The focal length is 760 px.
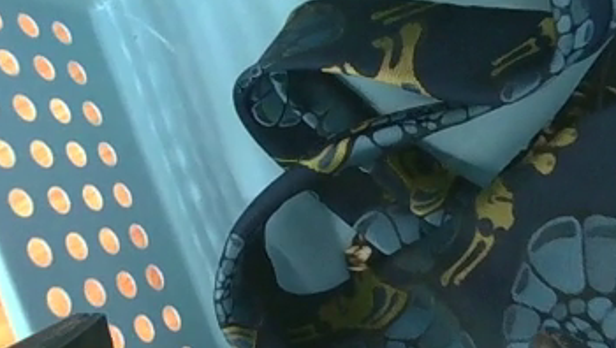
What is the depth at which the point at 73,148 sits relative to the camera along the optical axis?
0.807ft

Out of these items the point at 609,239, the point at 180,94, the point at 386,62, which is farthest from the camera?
the point at 180,94

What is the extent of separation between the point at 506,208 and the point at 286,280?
8.1 centimetres

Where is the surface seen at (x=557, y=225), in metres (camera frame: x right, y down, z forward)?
(0.059, 0.012, 0.175)

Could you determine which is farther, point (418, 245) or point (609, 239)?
point (418, 245)

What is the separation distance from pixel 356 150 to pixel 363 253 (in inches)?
2.12

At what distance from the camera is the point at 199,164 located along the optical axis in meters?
0.272

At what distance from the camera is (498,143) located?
0.227 m

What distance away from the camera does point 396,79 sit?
7.55 inches

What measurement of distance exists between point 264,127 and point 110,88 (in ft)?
0.210

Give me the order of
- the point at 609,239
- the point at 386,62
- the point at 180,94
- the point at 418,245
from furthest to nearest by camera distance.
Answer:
1. the point at 180,94
2. the point at 418,245
3. the point at 386,62
4. the point at 609,239

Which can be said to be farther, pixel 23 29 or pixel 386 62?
pixel 23 29

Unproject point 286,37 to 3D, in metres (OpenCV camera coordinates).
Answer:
(-0.006, -0.039, 0.225)

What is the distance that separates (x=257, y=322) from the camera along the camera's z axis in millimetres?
219

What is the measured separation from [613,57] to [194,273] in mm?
154

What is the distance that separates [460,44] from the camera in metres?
0.193

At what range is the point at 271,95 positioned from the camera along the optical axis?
0.246m

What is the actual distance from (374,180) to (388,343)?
5.3 centimetres

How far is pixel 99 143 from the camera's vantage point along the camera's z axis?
25.8cm

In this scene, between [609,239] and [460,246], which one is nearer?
[609,239]

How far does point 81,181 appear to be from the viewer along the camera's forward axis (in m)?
0.240

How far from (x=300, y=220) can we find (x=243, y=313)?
4.2cm

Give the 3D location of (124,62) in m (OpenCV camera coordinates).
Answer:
(-0.066, -0.040, 0.281)
